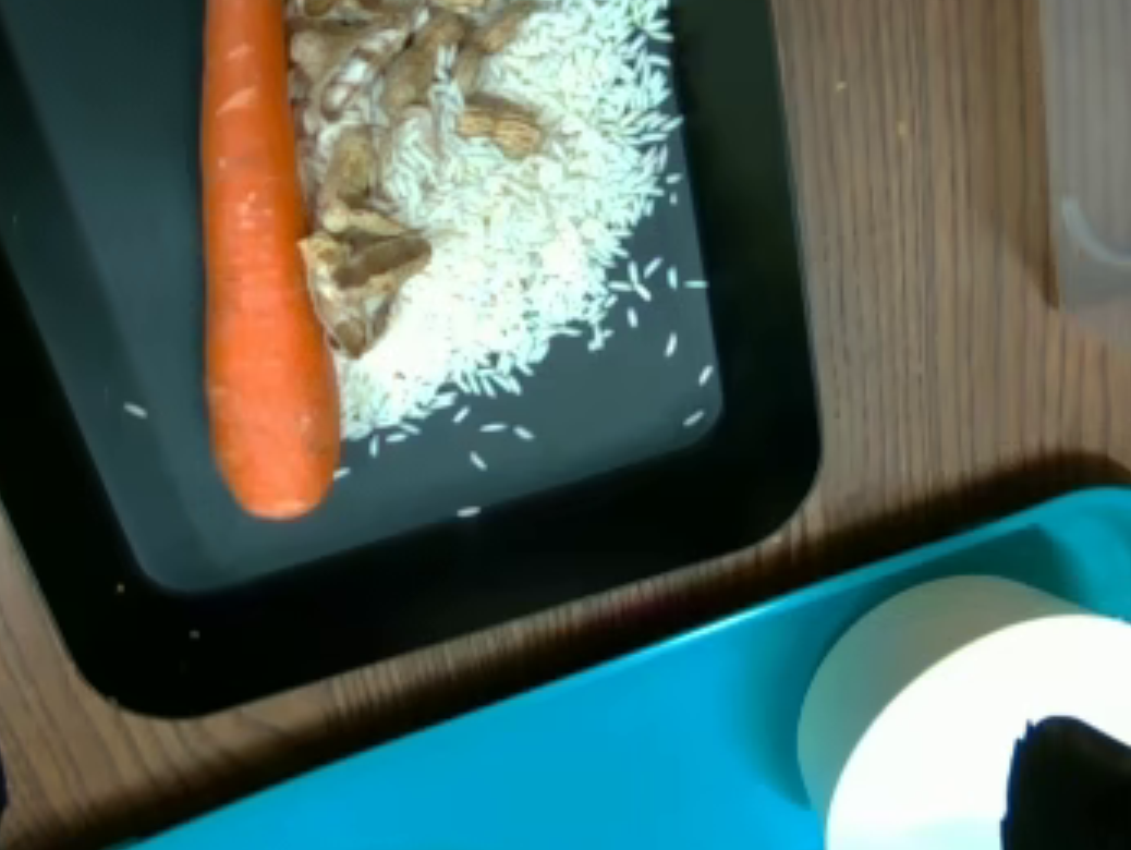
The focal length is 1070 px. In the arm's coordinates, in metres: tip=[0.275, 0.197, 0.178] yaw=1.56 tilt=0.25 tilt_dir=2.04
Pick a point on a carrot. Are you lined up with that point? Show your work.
Carrot: at (266, 348)
Where the gripper would land: (351, 299)
Offset right in the picture ≈ -0.019 m
Offset up in the picture ≈ -0.010 m
Picture right, in the arm's axes = (cos(yaw), sin(yaw)) = (cos(1.56), sin(1.56)) = (0.011, 1.000)
Picture up, in the arm's axes = (-sin(yaw), cos(yaw)) = (-1.000, 0.011)
Move = offset right × picture right + offset up × picture up = -0.019 × (0.011, 1.000) + (-0.010) × (-1.000, 0.011) = (0.010, -0.019) m
Goal = tip + move = (0.275, 0.197) + (0.010, -0.019) = (0.285, 0.178) m
Length of the move = √(0.010² + (-0.019)²) = 0.021 m
Lined up (within 0.02 m)? 0.021 ≥ 0.02, so no
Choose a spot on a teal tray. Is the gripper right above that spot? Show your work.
Teal tray: at (593, 799)
Where the gripper would land: (351, 299)
Offset right in the picture ≈ 0.072 m
Offset up in the picture ≈ -0.177 m
Picture right, in the arm's axes = (cos(yaw), sin(yaw)) = (cos(1.56), sin(1.56)) = (0.011, 1.000)
Picture up, in the arm's axes = (-sin(yaw), cos(yaw)) = (-1.000, 0.011)
Move = offset right × picture right + offset up × picture up = 0.072 × (0.011, 1.000) + (-0.177) × (-1.000, 0.011) = (0.178, 0.070) m
Goal = tip + move = (0.275, 0.197) + (0.178, 0.070) = (0.453, 0.267) m
Length of the move = √(0.178² + 0.070²) = 0.191 m
Lined up (within 0.02 m)? 0.191 ≥ 0.02, so no
